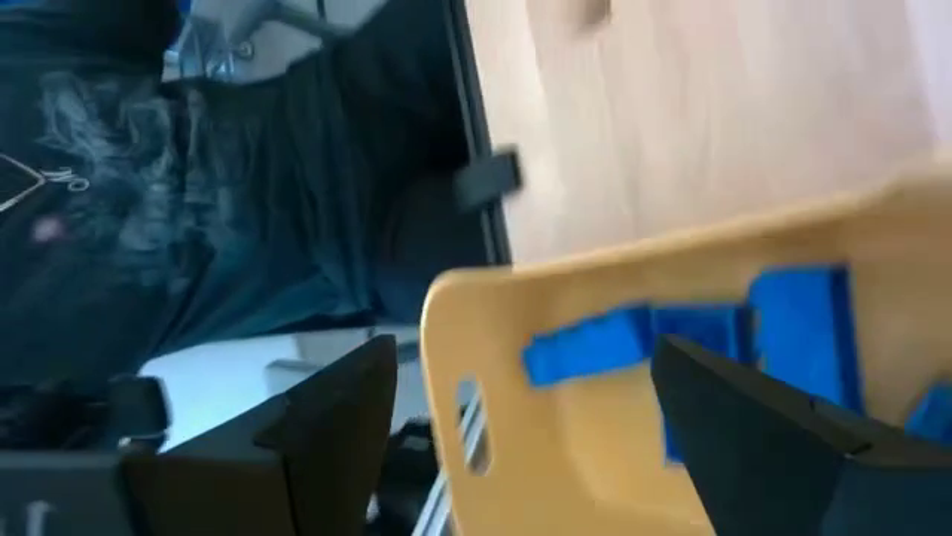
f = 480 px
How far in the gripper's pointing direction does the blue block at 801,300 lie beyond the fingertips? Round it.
~4 centimeters

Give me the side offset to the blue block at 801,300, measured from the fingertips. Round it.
9 centimeters to the right

